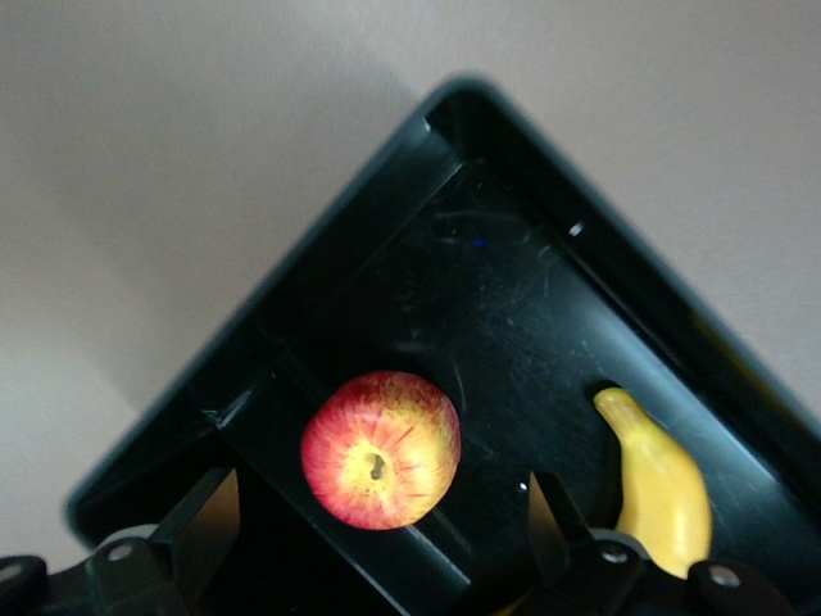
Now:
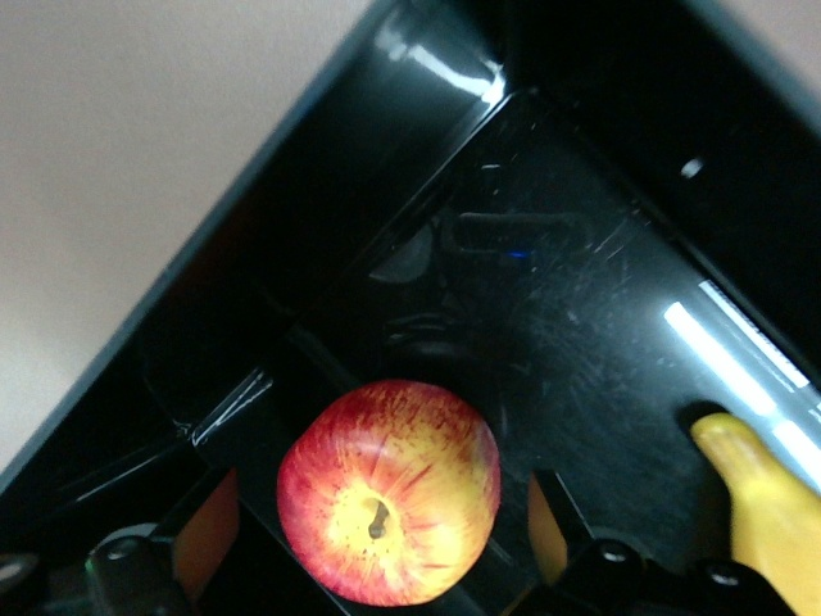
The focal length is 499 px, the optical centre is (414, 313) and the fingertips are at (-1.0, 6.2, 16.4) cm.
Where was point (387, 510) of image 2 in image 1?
[383, 460]
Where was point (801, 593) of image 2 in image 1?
[663, 511]
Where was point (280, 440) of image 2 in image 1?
[291, 421]
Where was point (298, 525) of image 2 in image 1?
[319, 474]
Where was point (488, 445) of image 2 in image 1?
[451, 415]
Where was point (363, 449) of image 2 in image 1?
[366, 418]
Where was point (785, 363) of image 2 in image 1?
[656, 352]
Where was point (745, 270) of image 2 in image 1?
[624, 289]
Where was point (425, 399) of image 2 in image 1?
[406, 383]
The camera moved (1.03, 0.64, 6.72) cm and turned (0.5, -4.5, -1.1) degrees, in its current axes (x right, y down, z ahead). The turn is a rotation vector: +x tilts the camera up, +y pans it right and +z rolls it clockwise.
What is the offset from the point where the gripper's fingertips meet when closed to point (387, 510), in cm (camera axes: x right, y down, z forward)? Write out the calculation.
Same point in image 1: (383, 460)
Lens distortion: small
Without the rotation = (383, 460) rotated by (-0.5, 4.5, 1.1) degrees = (419, 464)
Shift in y = 464 − 510 = -46 px
Pixels from centre = 464 − 313 = 151 px
Depth = (focal length × move down − pixels from centre × move ahead) / shift = (499 × 0.64 − 151 × 6.72) / (-46) = (319.36 − 1014.72) / (-46) = -695.36 / (-46) = 15.1 cm
Right of the camera = (x − centre x) × depth / focal length = (387 − 414) × 15.1 / 499 = -0.8 cm
Down from the camera = (y − centre y) × depth / focal length = (510 − 313) × 15.1 / 499 = 6.0 cm
Offset = (right, down, depth) − fingertips = (-0.8, 6.0, 15.1) − (-1.0, 6.2, 16.4) = (0.2, -0.2, -1.3) cm
Is that point where the fingertips would close? yes
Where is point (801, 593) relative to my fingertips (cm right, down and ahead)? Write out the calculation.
Same point in image 1: (663, 511)
Lens distortion: small
Without the rotation = (663, 511) rotated by (-0.5, 4.5, 1.1) degrees = (711, 530)
Shift in x = 711 − 801 = -90 px
Pixels from centre = 711 − 414 = 297 px
Depth = (focal length × move right − pixels from centre × move ahead) / shift = (499 × 1.03 − 297 × 6.72) / (-90) = (513.97 − 1995.84) / (-90) = -1481.87 / (-90) = 16.5 cm
Right of the camera = (x − centre x) × depth / focal length = (801 − 414) × 16.5 / 499 = 12.8 cm
Down from the camera = (y − centre y) × depth / focal length = (593 − 313) × 16.5 / 499 = 9.3 cm
Offset = (right, down, depth) − fingertips = (12.8, 9.3, 16.5) − (-1.0, 6.2, 16.4) = (13.8, 3.1, 0.1) cm
Is that point where the fingertips would close? no
